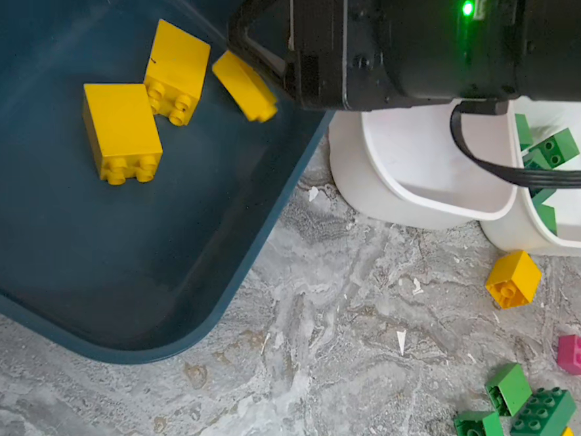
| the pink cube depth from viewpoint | 42.1 cm |
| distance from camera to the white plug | No white plug visible |
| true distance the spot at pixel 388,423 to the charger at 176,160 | Can't see any charger |
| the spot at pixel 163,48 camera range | 29.2 cm |
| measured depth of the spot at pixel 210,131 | 32.3 cm |
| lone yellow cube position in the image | 512,280 |
